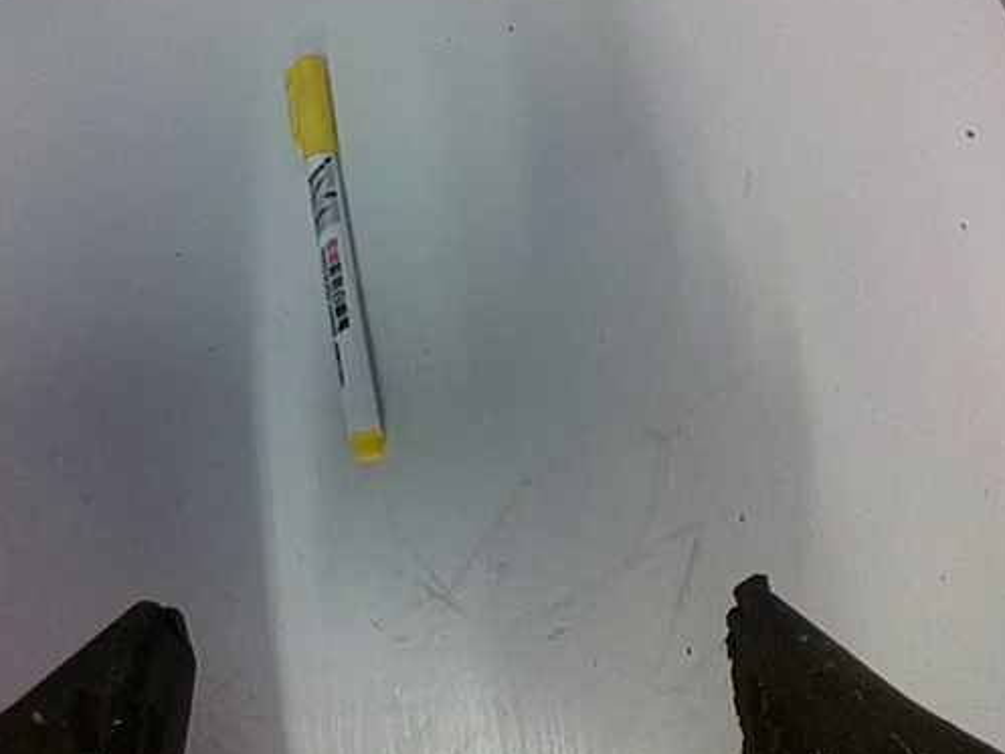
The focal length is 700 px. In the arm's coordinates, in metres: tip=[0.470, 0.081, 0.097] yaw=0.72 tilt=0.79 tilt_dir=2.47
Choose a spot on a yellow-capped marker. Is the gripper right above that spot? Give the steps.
Yellow-capped marker: pixel (336, 267)
Spot straight below the gripper: (522, 583)
Error right in the image: about -0.054 m
Error up in the image: about 0.096 m
Image right, in the arm's axes = (cos(yaw), sin(yaw)) = (cos(0.72), sin(0.72)) = (0.752, 0.659)
Image up, in the arm's axes = (-sin(yaw), cos(yaw)) = (-0.659, 0.752)
Move = error right * image right + error up * image up = -0.054 * (0.752, 0.659) + 0.096 * (-0.659, 0.752) = (-0.104, 0.037) m
Goal = tip + move = (0.470, 0.081) + (-0.104, 0.037) = (0.366, 0.118) m
Distance to move = sqrt((-0.104)^2 + 0.037^2) = 0.110 m
Lined up (within 0.02 m)? 0.110 >= 0.02, so no
